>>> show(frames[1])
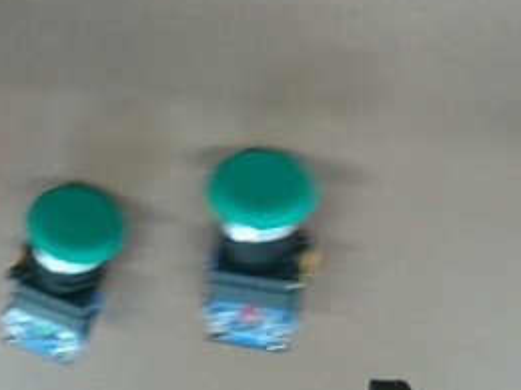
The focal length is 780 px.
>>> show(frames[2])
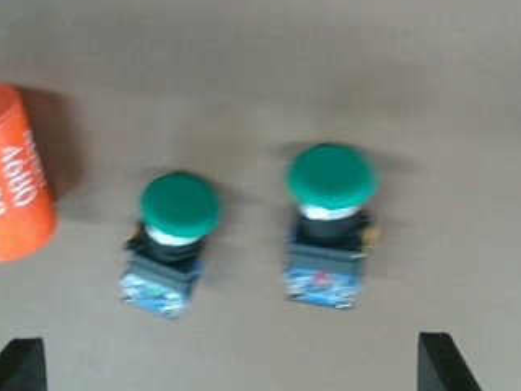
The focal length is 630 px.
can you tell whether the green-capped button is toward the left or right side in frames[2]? left
